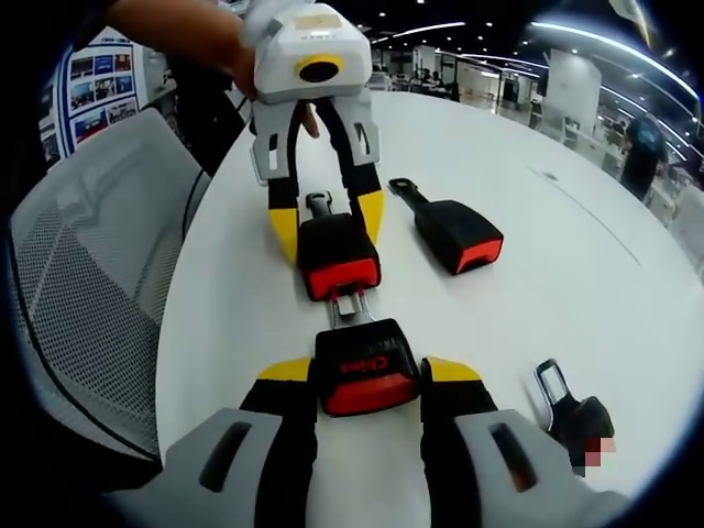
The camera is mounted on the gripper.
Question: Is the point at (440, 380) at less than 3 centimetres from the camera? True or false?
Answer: false

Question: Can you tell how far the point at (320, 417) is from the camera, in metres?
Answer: 0.107 metres

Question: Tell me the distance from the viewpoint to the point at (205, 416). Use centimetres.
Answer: 9.8 centimetres

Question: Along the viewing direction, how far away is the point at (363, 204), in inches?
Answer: 7.1 inches

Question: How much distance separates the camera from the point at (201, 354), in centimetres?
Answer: 13.1 centimetres

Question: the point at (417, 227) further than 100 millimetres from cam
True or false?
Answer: true

